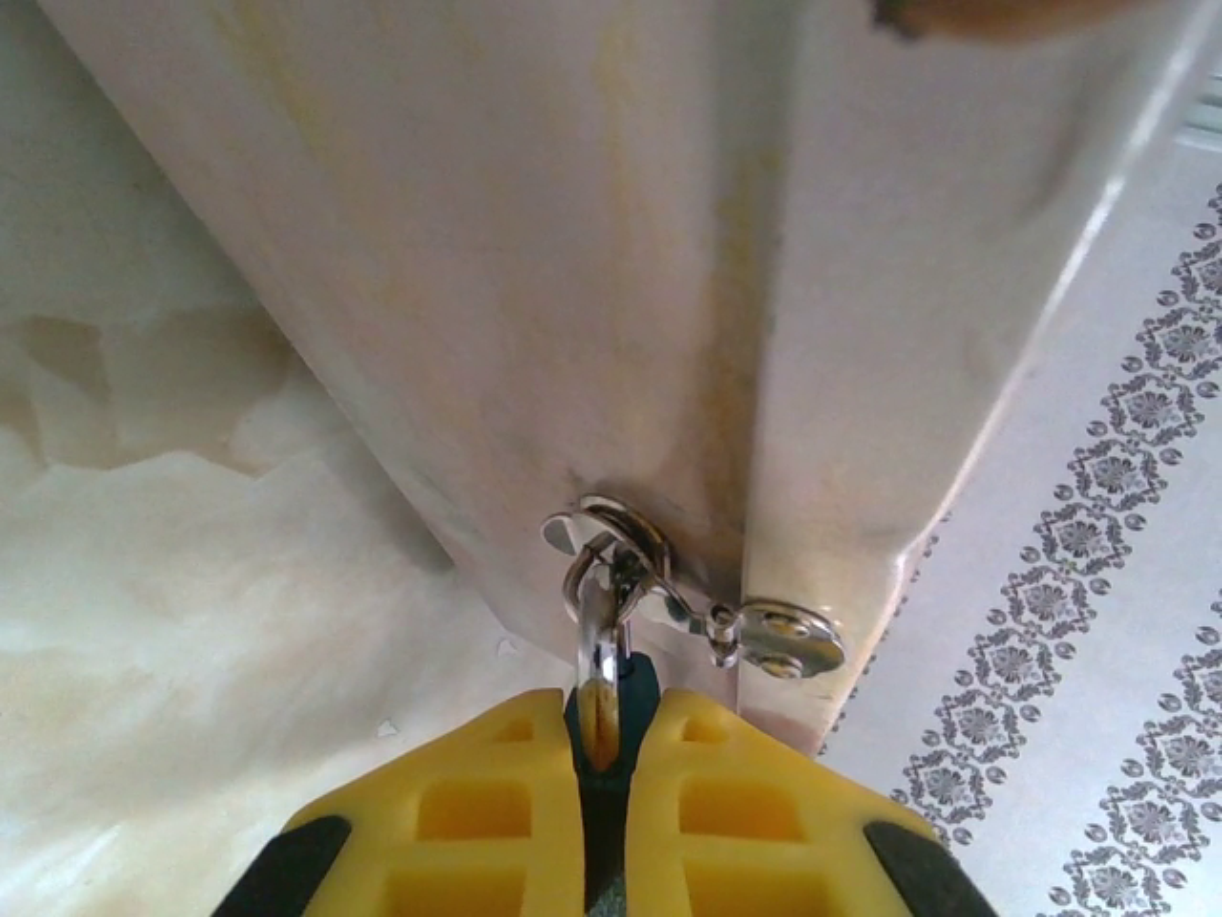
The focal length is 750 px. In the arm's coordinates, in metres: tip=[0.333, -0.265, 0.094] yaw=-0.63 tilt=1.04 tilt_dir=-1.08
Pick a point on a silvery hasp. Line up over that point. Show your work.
Silvery hasp: pixel (764, 637)
Spot straight below the gripper: (208, 480)
Gap right in the picture ≈ 0.018 m
Gap up in the picture ≈ 0.011 m, ignoring height (the point only appears below the landing spot because of the viewpoint)
Picture right, in the arm's axes = (cos(yaw), sin(yaw)) = (cos(-0.63), sin(-0.63)) = (0.808, -0.589)
Picture up, in the arm's axes = (-sin(yaw), cos(yaw)) = (0.589, 0.808)
Move = gap right * picture right + gap up * picture up = 0.018 * (0.808, -0.589) + 0.011 * (0.589, 0.808) = (0.021, -0.002) m
New position = tip + move = (0.333, -0.265) + (0.021, -0.002) = (0.354, -0.267) m
Distance to move = sqrt(0.021^2 + (-0.002)^2) = 0.021 m
Lined up already (within 0.02 m)? 0.021 >= 0.02, so no
